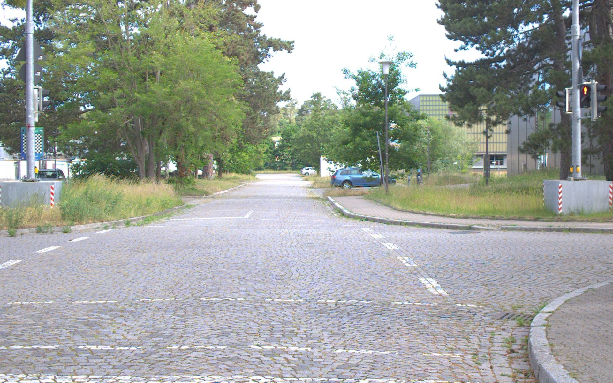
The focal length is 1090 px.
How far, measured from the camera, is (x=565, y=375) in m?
7.81

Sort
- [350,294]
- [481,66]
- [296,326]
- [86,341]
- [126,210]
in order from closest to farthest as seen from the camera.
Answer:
1. [86,341]
2. [296,326]
3. [350,294]
4. [126,210]
5. [481,66]

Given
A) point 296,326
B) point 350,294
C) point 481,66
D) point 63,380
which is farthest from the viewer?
point 481,66

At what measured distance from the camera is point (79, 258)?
58.6 ft

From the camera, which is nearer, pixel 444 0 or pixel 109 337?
pixel 109 337

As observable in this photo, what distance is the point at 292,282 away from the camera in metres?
14.0

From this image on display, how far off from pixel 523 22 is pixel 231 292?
31856mm

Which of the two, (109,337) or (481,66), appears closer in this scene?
(109,337)

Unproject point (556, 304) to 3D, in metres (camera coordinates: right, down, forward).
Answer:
(2.93, 1.35, 12.68)

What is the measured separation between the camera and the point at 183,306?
38.2 ft

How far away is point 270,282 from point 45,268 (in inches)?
164

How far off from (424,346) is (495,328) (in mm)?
1380

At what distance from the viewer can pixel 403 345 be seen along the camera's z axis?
31.3 feet

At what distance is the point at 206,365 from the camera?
844cm

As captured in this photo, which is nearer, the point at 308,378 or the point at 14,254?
the point at 308,378

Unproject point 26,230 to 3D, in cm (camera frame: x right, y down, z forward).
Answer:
(-619, 95, 2435)

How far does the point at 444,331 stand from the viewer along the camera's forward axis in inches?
408

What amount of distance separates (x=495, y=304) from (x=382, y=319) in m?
2.01

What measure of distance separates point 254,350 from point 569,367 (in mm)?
2484

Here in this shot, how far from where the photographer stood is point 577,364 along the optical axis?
27.2 feet

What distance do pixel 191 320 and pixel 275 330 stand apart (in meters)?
1.19

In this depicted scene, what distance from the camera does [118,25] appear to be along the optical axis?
56.0 meters

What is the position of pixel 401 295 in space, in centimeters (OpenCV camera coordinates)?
(114, 125, 1283)
